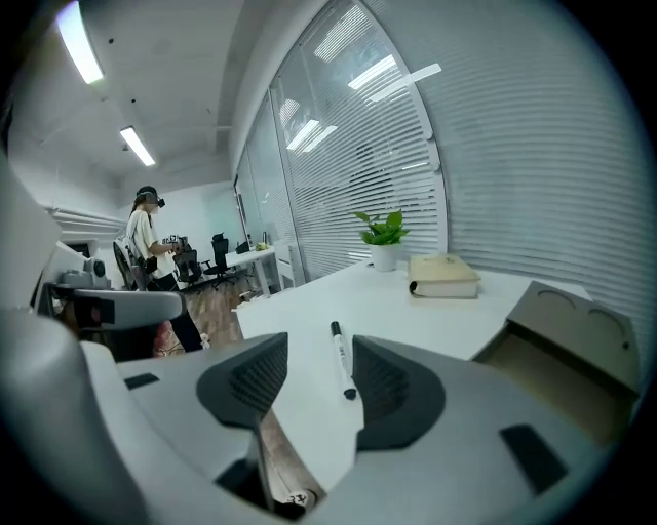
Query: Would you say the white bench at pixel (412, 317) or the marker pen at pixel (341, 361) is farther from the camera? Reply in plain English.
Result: Between the white bench at pixel (412, 317) and the marker pen at pixel (341, 361), the object deeper in the scene is the white bench.
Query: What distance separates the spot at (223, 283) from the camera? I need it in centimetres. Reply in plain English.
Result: The estimated depth of the spot at (223, 283) from the camera is 325.3 cm.
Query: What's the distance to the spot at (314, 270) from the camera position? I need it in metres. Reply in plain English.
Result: The spot at (314, 270) appears at a camera distance of 1.254 m.
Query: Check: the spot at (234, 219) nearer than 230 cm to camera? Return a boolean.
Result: False
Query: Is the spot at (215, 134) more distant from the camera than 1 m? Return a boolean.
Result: True
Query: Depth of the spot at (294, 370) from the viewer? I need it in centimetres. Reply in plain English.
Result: The depth of the spot at (294, 370) is 20.2 cm.
